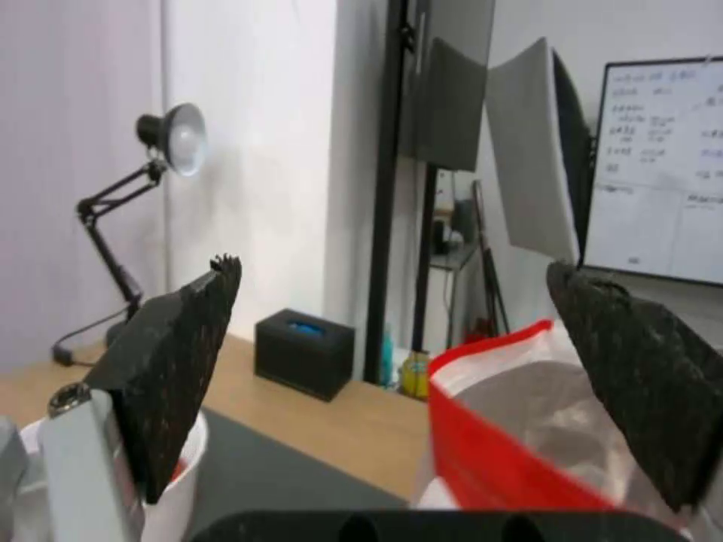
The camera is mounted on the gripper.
> Estimate the distance that separates the black desk lamp at (174, 138) and the black tissue box at (305, 352). [centimeters] Round it.
About 45 cm.
> Could you tell me how long the black tissue box is in the real world (centimeters)? Round it.
Around 23 cm long.
> What distance separates the black desk lamp from the camera (centimeters)? Round it.
Approximately 78 cm.
